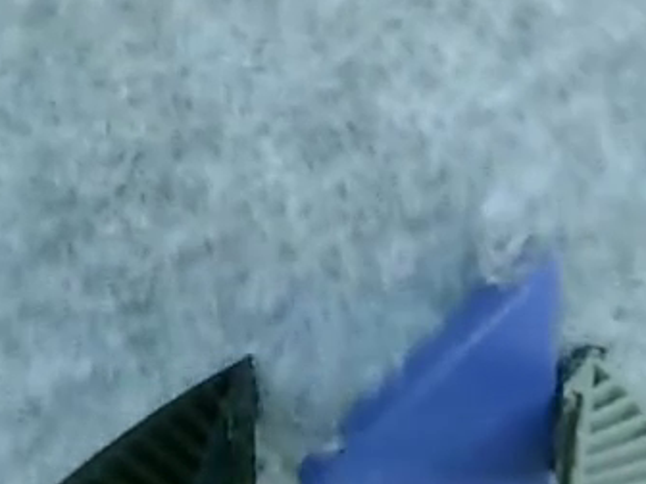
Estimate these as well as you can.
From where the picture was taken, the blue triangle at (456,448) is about 12 centimeters away.
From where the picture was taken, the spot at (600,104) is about 10 centimeters away.
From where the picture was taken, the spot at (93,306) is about 11 centimeters away.
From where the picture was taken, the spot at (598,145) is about 10 centimeters away.
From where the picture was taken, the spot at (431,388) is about 11 centimeters away.
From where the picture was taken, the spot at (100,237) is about 10 centimeters away.
